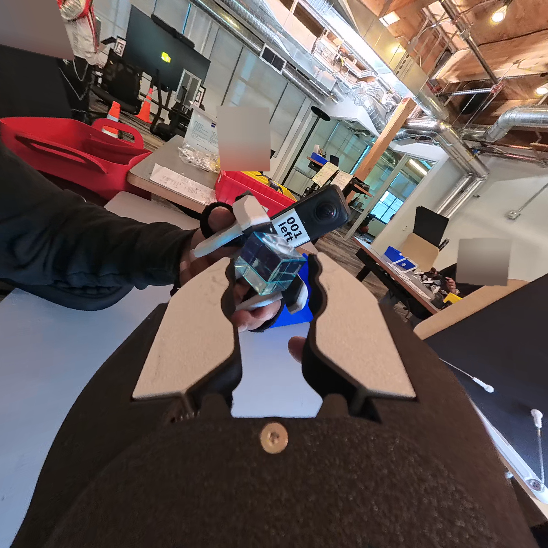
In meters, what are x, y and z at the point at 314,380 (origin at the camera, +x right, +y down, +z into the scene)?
(0.013, 0.034, 0.074)

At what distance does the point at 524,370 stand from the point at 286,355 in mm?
384

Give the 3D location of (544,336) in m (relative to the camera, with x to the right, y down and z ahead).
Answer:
(0.434, 0.100, 0.371)

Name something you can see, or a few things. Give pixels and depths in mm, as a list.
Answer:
- cube [267, 269]: 117 mm
- dark sleeve [86, 251]: 287 mm

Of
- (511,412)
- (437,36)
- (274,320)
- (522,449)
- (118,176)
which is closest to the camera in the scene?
(274,320)

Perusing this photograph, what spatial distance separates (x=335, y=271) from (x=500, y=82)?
14.578 ft

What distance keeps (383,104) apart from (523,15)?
6.428 ft

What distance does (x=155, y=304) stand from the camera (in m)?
0.415

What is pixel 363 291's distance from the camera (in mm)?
98

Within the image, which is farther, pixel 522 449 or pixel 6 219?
pixel 522 449

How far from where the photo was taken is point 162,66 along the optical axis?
4350mm

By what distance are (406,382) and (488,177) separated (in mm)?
6100

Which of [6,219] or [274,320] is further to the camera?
[6,219]

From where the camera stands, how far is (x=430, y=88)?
378.3 centimetres

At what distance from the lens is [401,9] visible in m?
2.959

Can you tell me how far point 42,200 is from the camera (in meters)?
0.283

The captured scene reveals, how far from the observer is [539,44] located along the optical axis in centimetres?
253.6

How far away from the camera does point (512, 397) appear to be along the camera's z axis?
0.350 metres
